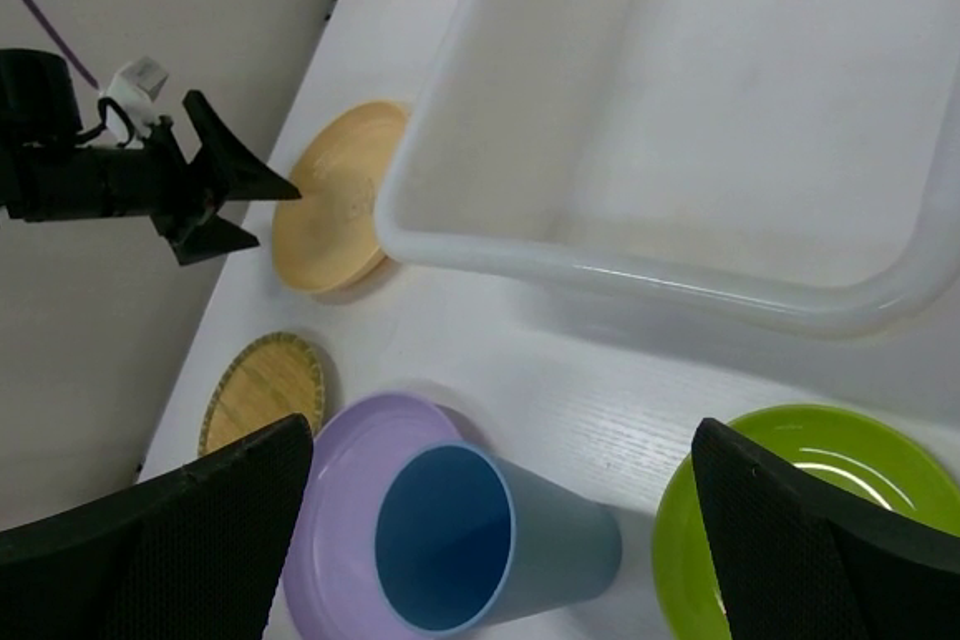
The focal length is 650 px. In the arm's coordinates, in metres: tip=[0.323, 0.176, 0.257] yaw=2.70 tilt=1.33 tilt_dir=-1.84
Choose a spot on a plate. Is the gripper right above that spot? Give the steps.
Plate: at (347, 624)
Where the gripper would land: (786, 536)
Error right in the image ≈ -0.319 m
Error up in the image ≈ -0.044 m
Image right, in the arm's axes = (cos(yaw), sin(yaw)) = (cos(2.70), sin(2.70)) = (-0.904, 0.427)
Image up, in the arm's axes = (-sin(yaw), cos(yaw)) = (-0.427, -0.904)
Move = error right × image right + error up × image up = -0.319 × (-0.904, 0.427) + (-0.044) × (-0.427, -0.904) = (0.307, -0.096) m
Target = tip + move = (0.323, 0.176) + (0.307, -0.096) = (0.630, 0.080) m
Length of the move = √(0.307² + (-0.096)²) = 0.322 m
Lined up (within 0.02 m)? 0.322 ≥ 0.02, so no
